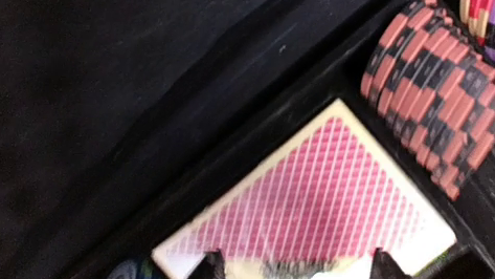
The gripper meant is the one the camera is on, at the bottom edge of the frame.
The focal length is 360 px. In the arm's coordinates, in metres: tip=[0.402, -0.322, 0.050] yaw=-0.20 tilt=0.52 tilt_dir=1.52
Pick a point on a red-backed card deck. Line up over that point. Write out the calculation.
Red-backed card deck: pixel (298, 229)
Going straight down, the gripper lands at: (303, 246)
Error right in the picture ≈ -0.002 m
Error up in the picture ≈ 0.006 m
Picture right, in the arm's axes = (cos(yaw), sin(yaw)) = (cos(-0.20), sin(-0.20)) = (0.980, -0.199)
Picture up, in the arm's axes = (-sin(yaw), cos(yaw)) = (0.199, 0.980)
Move = error right · picture right + error up · picture up = -0.002 · (0.980, -0.199) + 0.006 · (0.199, 0.980) = (-0.001, 0.006) m
New position = tip + move = (0.402, -0.322) + (-0.001, 0.006) = (0.401, -0.316) m
Length of the move = √((-0.001)² + 0.006²) = 0.006 m
Lined up to begin with (within 0.02 m)? 0.006 < 0.02, so yes
